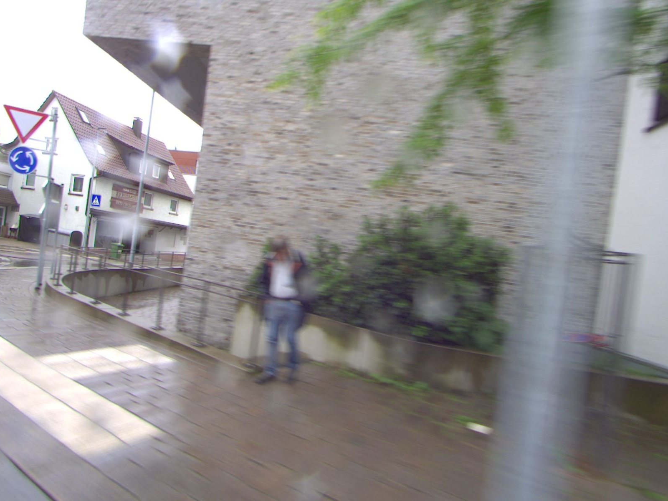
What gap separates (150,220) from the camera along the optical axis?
109 feet

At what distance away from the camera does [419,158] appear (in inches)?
112

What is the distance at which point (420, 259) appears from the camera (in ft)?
17.8

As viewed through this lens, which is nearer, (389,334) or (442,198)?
(389,334)

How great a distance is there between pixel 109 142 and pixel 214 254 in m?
28.1

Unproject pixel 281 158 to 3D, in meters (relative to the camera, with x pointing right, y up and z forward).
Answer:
(-1.06, 1.78, 8.33)

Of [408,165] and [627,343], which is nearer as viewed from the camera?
[627,343]

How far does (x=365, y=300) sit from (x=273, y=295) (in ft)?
4.45

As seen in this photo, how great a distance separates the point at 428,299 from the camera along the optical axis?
510 centimetres

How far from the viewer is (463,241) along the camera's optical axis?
20.1ft

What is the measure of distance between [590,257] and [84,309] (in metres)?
7.94

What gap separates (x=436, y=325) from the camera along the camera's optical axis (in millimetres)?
5076

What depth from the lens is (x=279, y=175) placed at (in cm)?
833

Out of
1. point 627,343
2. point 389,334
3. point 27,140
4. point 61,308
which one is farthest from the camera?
point 27,140

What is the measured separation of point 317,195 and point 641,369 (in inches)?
227

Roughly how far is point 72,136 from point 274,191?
87.7ft

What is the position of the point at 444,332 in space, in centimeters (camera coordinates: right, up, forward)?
(134, -96, 502)

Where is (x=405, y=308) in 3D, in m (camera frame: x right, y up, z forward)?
(0.88, -0.70, 5.09)

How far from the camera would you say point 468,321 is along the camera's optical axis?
5032 millimetres

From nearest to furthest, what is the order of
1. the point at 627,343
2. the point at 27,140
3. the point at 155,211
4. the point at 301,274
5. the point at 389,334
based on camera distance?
1. the point at 627,343
2. the point at 301,274
3. the point at 389,334
4. the point at 27,140
5. the point at 155,211

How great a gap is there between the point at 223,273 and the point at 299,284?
4429mm

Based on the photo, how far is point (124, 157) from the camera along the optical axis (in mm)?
31023
